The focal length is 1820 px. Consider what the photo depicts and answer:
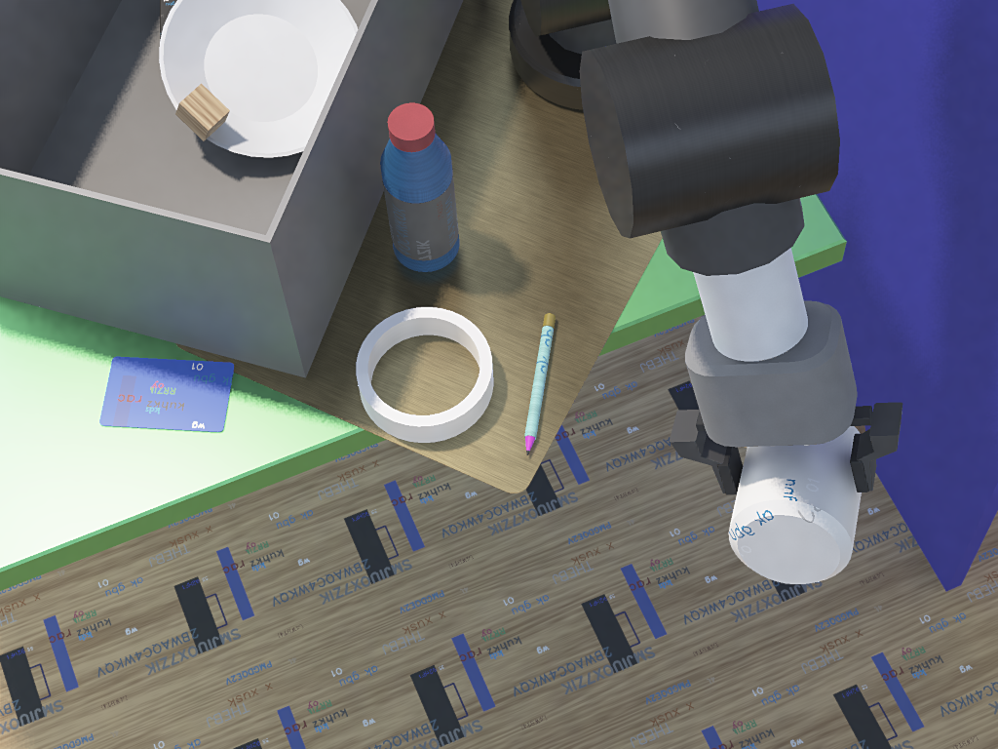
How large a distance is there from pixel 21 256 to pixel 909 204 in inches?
36.75

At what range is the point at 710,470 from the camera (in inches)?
86.29

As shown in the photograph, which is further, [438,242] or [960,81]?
[960,81]

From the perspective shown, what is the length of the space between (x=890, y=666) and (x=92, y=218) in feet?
4.04

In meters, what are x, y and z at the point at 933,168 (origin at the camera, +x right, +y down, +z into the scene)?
(0.411, -0.195, 1.722)

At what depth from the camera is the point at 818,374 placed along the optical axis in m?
0.98

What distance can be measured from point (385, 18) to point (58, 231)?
258 millimetres

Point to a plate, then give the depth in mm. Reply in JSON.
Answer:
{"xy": [257, 65], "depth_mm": 1346}

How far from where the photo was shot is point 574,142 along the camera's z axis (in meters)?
1.34

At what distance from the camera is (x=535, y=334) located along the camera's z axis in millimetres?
1263

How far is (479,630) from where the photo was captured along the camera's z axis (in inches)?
82.80

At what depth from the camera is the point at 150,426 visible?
123.7cm

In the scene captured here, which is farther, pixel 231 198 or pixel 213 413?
pixel 231 198

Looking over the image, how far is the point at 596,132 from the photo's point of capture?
925mm

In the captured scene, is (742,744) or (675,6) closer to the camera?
(675,6)

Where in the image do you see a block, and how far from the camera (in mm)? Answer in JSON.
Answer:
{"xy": [202, 112], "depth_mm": 1291}

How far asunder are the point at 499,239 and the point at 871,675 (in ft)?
3.19

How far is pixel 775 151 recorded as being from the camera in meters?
0.88

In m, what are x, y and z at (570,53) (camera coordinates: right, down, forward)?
(0.053, -0.236, 1.337)
